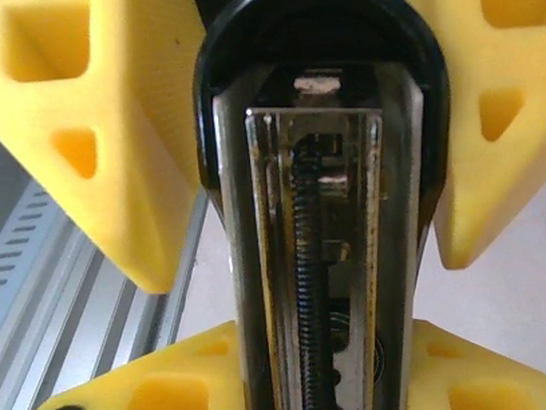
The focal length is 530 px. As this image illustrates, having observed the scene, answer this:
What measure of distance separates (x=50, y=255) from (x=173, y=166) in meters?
0.314

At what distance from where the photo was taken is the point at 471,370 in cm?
7.2

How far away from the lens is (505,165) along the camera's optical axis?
5.3 cm

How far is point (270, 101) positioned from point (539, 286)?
244 mm

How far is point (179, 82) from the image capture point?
8.2 centimetres

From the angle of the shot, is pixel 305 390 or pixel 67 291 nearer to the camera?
pixel 305 390

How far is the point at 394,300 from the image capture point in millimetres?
60

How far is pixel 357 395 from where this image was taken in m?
0.062

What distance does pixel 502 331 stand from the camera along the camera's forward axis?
0.242 m

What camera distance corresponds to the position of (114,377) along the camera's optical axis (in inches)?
2.95

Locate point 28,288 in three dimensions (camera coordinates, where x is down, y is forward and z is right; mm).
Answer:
(51, 342, -149)

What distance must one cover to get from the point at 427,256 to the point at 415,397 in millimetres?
221

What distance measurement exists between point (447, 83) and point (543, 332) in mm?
222

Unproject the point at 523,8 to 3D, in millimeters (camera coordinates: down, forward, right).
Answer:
(-24, 61, 31)

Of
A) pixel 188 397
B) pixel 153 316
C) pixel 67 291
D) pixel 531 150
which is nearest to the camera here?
pixel 531 150

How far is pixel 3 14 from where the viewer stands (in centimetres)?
6.4

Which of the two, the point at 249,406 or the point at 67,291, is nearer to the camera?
the point at 249,406

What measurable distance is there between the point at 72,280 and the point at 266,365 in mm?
300

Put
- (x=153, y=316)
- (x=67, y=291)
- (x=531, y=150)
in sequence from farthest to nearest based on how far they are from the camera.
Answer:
(x=67, y=291)
(x=153, y=316)
(x=531, y=150)

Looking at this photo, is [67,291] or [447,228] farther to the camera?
[67,291]

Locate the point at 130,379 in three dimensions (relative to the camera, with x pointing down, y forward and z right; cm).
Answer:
(2.3, 7.4, -1.9)

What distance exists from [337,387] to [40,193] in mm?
386

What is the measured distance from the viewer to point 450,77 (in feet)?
0.180
